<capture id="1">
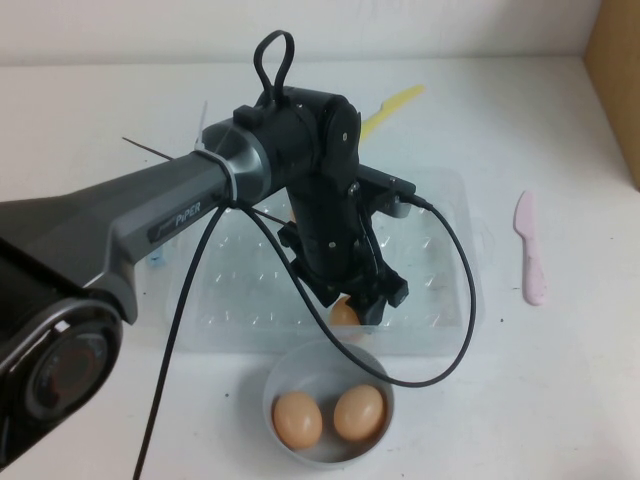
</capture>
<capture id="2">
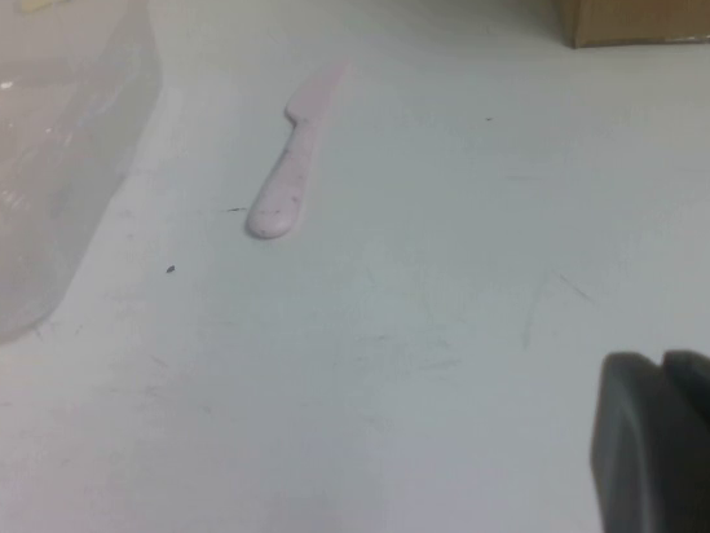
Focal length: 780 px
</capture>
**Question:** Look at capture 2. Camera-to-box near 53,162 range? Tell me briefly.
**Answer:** 33.9 centimeters or so.

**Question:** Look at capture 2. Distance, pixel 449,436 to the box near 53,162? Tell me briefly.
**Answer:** Roughly 20.6 centimeters.

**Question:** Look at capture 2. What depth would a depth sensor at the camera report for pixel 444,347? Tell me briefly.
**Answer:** Looks like 29.3 centimeters.

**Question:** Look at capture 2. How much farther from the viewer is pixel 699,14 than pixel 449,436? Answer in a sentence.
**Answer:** It's 17.4 centimeters farther away.

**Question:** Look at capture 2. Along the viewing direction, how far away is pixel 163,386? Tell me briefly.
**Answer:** 29.3 centimeters from the camera.

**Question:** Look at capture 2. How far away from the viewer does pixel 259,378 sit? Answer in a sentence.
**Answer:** It's 29.1 centimeters away.

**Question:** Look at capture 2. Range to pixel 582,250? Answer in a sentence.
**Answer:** It's 32.5 centimeters away.

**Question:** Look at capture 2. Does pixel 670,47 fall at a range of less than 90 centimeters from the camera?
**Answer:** yes

